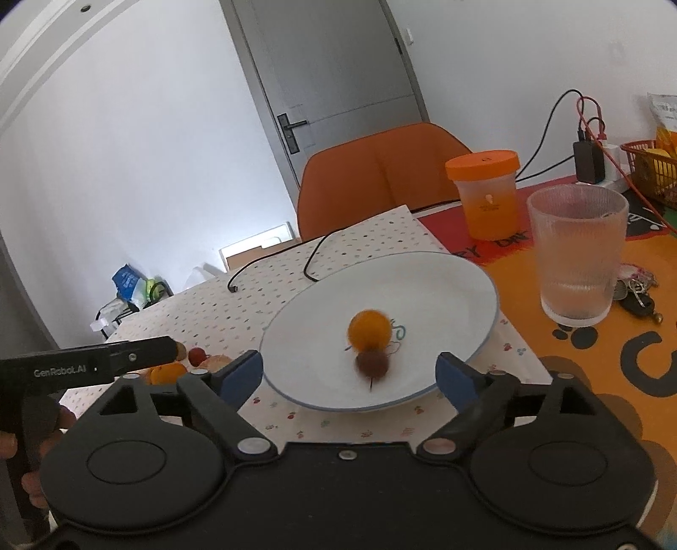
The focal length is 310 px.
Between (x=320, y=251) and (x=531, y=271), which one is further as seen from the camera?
(x=320, y=251)

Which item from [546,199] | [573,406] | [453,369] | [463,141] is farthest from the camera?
[463,141]

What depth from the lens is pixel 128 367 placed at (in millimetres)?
160

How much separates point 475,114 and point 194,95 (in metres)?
1.442

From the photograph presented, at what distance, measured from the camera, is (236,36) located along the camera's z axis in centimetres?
124.1

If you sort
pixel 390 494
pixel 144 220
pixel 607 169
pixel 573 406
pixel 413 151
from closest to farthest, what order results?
pixel 390 494
pixel 573 406
pixel 607 169
pixel 413 151
pixel 144 220

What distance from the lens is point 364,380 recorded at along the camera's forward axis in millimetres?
234

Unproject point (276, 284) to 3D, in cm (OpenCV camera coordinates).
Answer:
(-10.6, 0.7, 46.3)

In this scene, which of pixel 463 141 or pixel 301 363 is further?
pixel 463 141

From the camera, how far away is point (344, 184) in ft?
2.392

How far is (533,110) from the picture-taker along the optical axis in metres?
0.692

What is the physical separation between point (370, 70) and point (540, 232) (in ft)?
5.344

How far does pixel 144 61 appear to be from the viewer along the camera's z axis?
1229 millimetres

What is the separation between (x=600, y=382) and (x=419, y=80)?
168.7 cm

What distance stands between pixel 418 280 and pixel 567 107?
2.220ft

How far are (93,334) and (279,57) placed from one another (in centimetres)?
242.0

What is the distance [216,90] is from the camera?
1386 millimetres

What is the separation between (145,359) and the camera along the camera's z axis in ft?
0.567

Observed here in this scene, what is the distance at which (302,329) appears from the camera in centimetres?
29.5

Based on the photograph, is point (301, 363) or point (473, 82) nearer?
point (301, 363)

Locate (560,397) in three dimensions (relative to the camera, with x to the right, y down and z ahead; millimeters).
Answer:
(57, 32, 66)

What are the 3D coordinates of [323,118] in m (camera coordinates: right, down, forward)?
(-0.133, -0.850, 1.506)

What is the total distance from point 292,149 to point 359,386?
5.151 feet
